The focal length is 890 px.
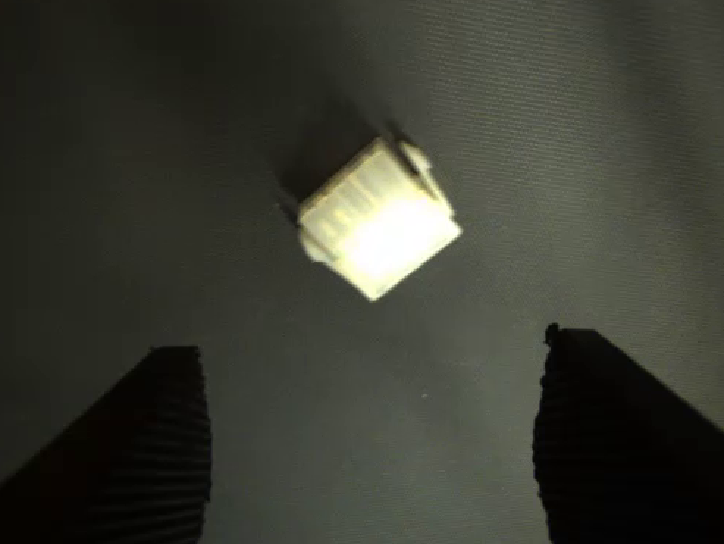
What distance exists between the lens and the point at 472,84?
0.614ft

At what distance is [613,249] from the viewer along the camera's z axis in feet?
0.68

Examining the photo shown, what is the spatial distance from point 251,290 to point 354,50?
2.35 inches

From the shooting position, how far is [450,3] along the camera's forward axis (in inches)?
7.07

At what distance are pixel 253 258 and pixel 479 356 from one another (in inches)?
2.37

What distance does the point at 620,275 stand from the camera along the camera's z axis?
0.688 ft

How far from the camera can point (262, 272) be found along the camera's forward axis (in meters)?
0.20

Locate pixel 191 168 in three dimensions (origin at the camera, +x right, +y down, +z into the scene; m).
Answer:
(-0.037, -0.022, 0.191)

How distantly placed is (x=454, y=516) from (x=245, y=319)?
8.1 centimetres

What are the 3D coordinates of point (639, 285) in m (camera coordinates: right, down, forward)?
(0.066, 0.003, 0.211)

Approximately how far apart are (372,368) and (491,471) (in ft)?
0.15

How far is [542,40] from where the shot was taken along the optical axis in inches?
7.24

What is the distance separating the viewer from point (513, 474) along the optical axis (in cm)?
23.4

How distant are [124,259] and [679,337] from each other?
0.437ft

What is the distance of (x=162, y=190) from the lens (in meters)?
0.19

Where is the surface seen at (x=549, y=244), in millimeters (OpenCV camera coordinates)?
(43, -6, 205)

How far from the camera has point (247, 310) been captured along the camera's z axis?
0.681 ft

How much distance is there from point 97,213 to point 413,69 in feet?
0.24
